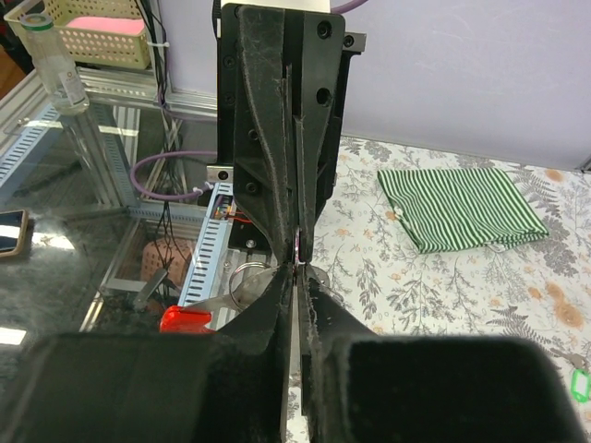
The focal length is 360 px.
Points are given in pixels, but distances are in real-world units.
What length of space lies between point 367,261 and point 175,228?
0.314 meters

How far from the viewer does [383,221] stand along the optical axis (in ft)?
2.112

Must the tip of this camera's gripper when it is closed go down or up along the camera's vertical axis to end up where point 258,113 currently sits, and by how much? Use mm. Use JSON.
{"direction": "up", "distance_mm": 70}

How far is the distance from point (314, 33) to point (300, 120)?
0.143 ft

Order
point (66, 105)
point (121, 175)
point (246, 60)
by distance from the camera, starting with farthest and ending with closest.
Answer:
1. point (66, 105)
2. point (121, 175)
3. point (246, 60)

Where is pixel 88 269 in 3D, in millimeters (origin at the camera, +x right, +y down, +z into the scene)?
(-302, 64, 515)

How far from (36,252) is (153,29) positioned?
45.8 centimetres

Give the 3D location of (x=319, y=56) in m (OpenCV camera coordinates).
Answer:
(0.010, -0.081, 0.173)

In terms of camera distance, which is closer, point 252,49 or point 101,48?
point 252,49

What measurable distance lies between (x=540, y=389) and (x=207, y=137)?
0.762 meters

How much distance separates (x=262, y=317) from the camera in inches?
3.51

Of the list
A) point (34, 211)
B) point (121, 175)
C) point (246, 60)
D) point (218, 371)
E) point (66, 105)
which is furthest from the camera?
point (66, 105)

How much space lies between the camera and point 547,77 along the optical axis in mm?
721

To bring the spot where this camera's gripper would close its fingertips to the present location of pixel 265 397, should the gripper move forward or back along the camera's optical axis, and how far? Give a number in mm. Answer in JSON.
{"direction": "back", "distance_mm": 95}

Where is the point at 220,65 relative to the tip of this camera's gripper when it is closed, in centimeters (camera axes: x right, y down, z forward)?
(-4.0, -10.2, 3.9)

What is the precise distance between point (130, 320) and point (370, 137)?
2.068 ft

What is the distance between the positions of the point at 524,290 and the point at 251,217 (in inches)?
22.47

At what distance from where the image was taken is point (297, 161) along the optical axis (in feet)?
0.535

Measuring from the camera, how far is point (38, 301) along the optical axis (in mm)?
477

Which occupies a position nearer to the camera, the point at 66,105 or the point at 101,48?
the point at 66,105

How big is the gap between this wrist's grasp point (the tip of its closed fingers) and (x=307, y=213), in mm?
24

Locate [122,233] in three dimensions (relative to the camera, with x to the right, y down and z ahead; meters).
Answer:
(-0.275, 0.013, 0.560)

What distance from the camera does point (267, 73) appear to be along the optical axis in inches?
6.62

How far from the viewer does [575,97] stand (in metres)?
0.748

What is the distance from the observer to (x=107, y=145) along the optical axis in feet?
2.226

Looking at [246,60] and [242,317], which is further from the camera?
[246,60]

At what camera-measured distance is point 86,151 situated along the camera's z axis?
2.168 ft
